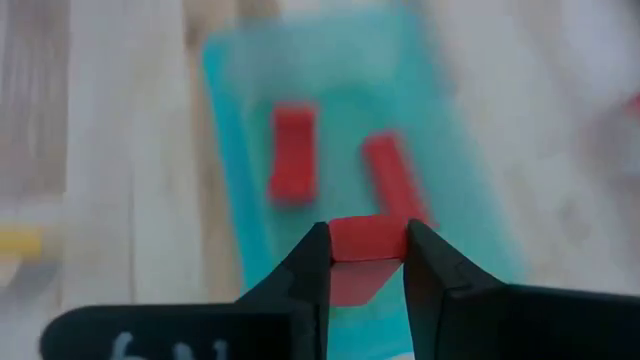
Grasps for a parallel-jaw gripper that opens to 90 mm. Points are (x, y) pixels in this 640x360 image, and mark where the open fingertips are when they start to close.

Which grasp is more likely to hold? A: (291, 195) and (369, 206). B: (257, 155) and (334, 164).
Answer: B

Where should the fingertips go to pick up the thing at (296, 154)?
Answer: [[258, 161], [332, 163]]

